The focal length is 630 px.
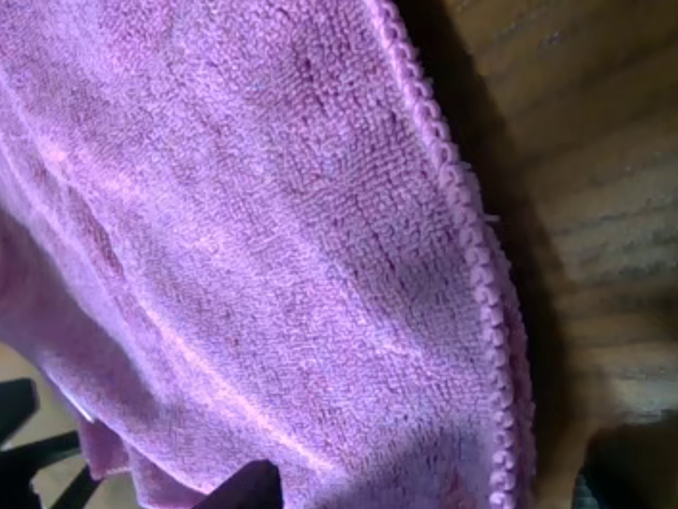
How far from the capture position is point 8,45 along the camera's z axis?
20.2 cm

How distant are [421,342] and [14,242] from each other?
0.266m

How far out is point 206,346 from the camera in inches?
6.74

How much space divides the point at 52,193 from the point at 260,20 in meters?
0.152

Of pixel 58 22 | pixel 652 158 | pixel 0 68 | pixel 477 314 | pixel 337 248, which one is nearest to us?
pixel 652 158

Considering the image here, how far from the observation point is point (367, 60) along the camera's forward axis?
0.091 m

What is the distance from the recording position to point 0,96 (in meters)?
0.231

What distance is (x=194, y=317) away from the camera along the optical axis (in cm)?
17.3

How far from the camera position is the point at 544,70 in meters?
0.072

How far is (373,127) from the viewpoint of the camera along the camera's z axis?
94 mm

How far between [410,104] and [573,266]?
0.101ft

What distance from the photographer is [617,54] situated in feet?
0.211

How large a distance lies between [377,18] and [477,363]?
0.052 m

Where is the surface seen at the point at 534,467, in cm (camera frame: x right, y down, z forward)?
(3.0, 3.3, 9.2)

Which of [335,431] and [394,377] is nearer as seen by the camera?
[394,377]

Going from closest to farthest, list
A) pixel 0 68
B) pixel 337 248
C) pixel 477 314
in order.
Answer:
pixel 477 314, pixel 337 248, pixel 0 68

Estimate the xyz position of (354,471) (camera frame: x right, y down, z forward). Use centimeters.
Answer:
(0.4, 4.8, 13.6)

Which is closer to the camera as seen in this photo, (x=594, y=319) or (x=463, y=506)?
(x=594, y=319)

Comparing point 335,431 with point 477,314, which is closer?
point 477,314

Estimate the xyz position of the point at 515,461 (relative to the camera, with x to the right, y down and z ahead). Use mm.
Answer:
(27, 31, 90)

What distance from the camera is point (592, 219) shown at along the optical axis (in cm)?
7.4

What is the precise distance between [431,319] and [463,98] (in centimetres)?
3.6

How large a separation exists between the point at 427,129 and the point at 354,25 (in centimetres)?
1.9
